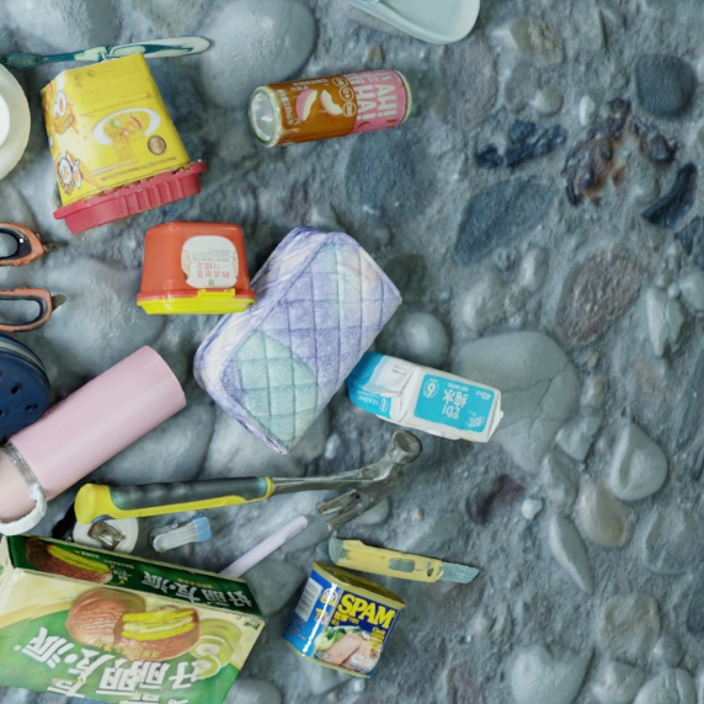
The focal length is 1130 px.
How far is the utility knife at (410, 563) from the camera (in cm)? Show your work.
Edge pixels: (328, 548), (472, 581)
Actual size across the line of sight ≈ 15.3 cm
Size in pixels = √((472 − 328)² + (581 − 548)²) = 148 px
Distance = focal length × actual size ÷ size in pixels = 1130 × 15.3 ÷ 148 = 116.8 cm
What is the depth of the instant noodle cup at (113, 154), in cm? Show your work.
Edge pixels: (53, 216), (205, 165)
Actual size across the line of sight ≈ 13.2 cm
Size in pixels = √((205 − 53)² + (216 − 165)²) = 160 px
Distance = focal length × actual size ÷ size in pixels = 1130 × 13.2 ÷ 160 = 93.2 cm
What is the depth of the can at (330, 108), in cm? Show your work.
Edge pixels: (248, 119), (411, 94)
Actual size across the line of sight ≈ 15.2 cm
Size in pixels = √((411 − 248)² + (119 − 94)²) = 165 px
Distance = focal length × actual size ÷ size in pixels = 1130 × 15.2 ÷ 165 = 104.1 cm
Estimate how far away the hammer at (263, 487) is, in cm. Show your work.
Edge pixels: (73, 511), (419, 454)
Actual size across the line of sight ≈ 31.7 cm
Size in pixels = √((419 − 73)² + (511 − 454)²) = 351 px
Distance = focal length × actual size ÷ size in pixels = 1130 × 31.7 ÷ 351 = 102.1 cm
